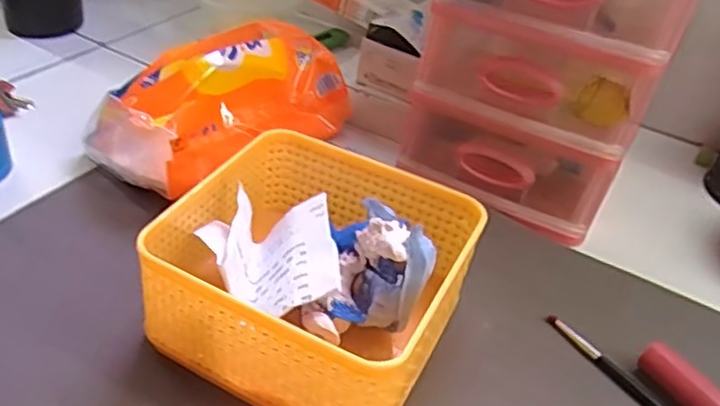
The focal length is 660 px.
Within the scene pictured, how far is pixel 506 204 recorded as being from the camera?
443 mm

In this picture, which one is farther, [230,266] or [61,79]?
[61,79]

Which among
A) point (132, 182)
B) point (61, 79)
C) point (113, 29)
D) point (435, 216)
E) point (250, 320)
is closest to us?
point (250, 320)

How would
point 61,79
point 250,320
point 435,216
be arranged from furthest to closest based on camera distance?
point 61,79, point 435,216, point 250,320

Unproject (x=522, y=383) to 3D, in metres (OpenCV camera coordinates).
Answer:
(0.079, 0.089, 0.338)

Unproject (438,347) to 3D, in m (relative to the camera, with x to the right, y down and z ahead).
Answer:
(0.039, 0.074, 0.344)

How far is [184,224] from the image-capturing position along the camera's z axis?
31.7cm

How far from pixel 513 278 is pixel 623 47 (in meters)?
0.14

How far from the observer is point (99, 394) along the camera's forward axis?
0.29 meters

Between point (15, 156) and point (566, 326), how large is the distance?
1.206ft

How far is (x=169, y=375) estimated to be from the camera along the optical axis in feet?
1.00

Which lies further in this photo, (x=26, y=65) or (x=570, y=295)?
(x=26, y=65)

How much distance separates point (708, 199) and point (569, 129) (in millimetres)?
159

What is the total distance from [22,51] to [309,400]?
0.44 meters

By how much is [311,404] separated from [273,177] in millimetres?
152

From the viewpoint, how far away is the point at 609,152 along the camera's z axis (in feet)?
1.34

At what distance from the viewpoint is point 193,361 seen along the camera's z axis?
0.985 feet

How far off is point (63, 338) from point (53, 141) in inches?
8.03

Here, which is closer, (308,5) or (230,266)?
(230,266)

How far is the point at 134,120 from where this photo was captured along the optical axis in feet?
1.26

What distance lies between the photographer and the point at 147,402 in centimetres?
29.4

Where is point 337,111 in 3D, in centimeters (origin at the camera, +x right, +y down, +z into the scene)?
(-1.8, -6.6, 48.5)

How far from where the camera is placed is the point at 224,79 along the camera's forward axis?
1.375 feet
